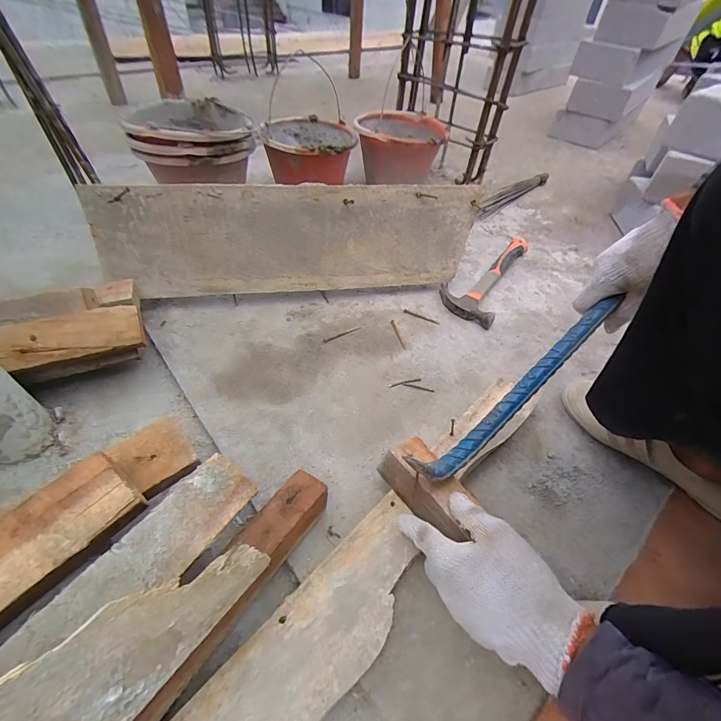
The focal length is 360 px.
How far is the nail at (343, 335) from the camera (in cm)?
63.2
